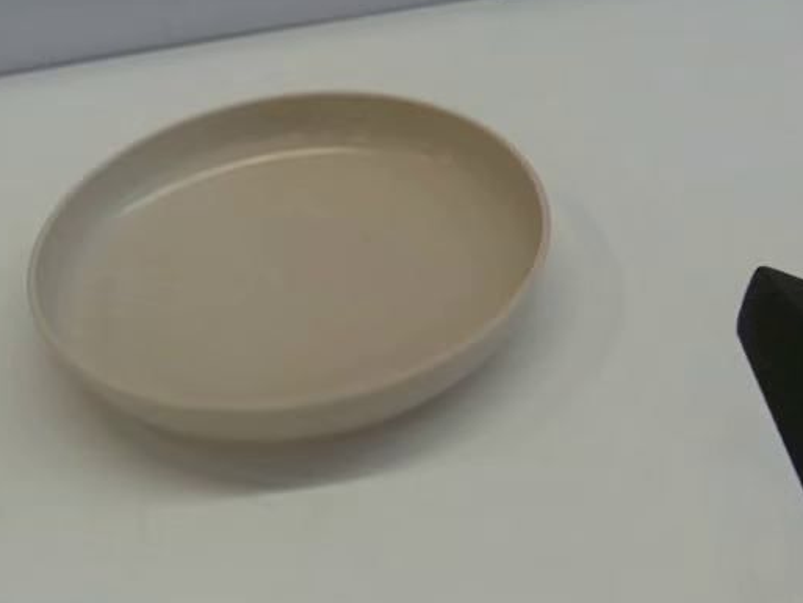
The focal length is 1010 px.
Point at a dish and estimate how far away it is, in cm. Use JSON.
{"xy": [291, 254], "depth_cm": 44.4}
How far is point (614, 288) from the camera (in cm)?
40.8
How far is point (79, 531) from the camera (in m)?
0.354
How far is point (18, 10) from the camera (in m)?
0.605
